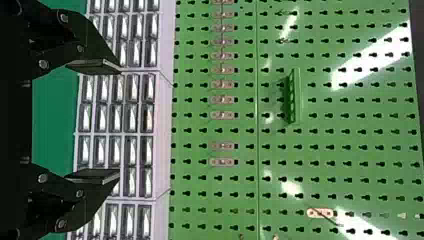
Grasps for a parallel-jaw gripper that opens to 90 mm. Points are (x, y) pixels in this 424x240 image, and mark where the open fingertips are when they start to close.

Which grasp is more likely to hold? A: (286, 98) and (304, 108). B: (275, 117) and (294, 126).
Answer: A

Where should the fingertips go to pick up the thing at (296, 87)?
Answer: [[285, 99], [303, 97]]

